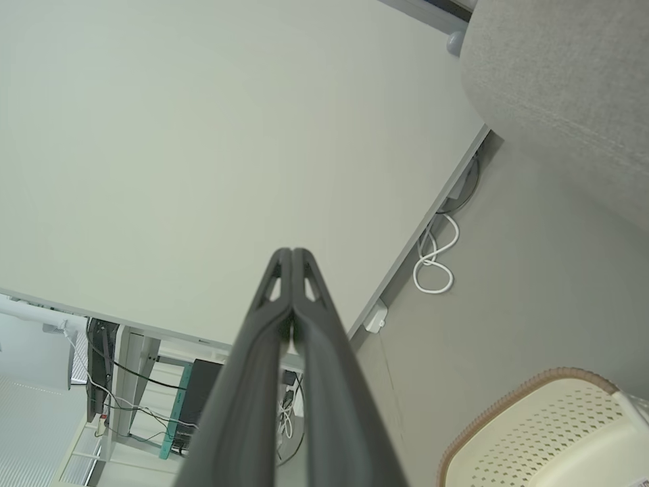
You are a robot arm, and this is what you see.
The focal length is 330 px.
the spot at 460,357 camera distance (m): 0.70
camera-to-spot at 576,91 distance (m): 0.21
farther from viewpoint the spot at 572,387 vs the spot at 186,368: spot at 186,368
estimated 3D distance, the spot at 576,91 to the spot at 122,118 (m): 0.72
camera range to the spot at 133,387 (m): 1.22
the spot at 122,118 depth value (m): 0.63
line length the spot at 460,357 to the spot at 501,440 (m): 0.26
